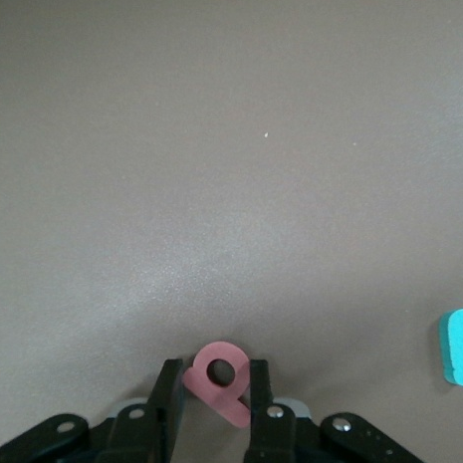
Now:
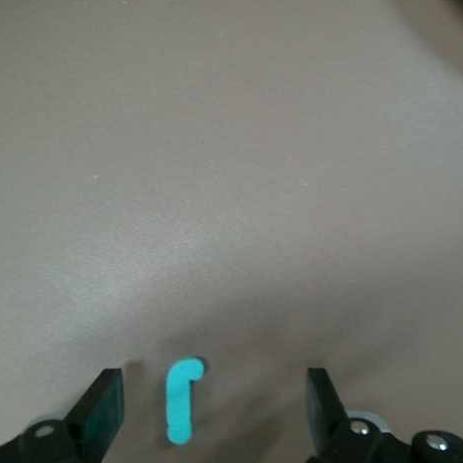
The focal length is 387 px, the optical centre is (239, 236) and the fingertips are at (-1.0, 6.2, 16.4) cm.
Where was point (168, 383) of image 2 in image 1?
[449, 331]
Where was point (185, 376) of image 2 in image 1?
out of view
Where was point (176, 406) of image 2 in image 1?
[459, 351]
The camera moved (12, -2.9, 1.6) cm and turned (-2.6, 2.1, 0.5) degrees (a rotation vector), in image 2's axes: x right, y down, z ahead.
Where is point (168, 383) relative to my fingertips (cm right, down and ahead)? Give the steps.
Same point in image 1: (449, 331)
Lens distortion: small
Corrected for the turn = (449, 331) rotated by (2.6, -2.1, -0.5) degrees = (430, 309)
Shift in x = 430 - 168 = 262 px
Pixels from centre = 430 - 239 = 191 px
Depth = (focal length * move right - pixels from centre * move ahead) / shift = (387 * 12 - 191 * 1.6) / 262 = (4644 - 305.6) / 262 = 4338.4 / 262 = 16.6 cm
Right of the camera = (x - centre x) * depth / focal length = (168 - 239) * 16.6 / 387 = -3.0 cm
Down from the camera = (y - centre y) * depth / focal length = (383 - 236) * 16.6 / 387 = 6.3 cm
From the fingertips = (right, down, depth) - fingertips = (-3.0, 6.3, 16.6) - (-1.0, 6.2, 16.4) = (-2.0, 0.1, 0.2) cm
Between the fingers? yes
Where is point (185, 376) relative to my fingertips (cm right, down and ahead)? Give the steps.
Same point in image 1: out of view, so can't triangulate
Depth by eye ~ 16.0 cm
Right of the camera = (x - centre x) * depth / focal length = (185 - 239) * 16.0 / 387 = -2.2 cm
Down from the camera = (y - centre y) * depth / focal length = (376 - 236) * 16.0 / 387 = 5.8 cm
From the fingertips = (right, down, depth) - fingertips = (-2.2, 5.8, 16.0) - (-1.0, 6.2, 16.4) = (-1.2, -0.4, -0.4) cm
Between the fingers? yes
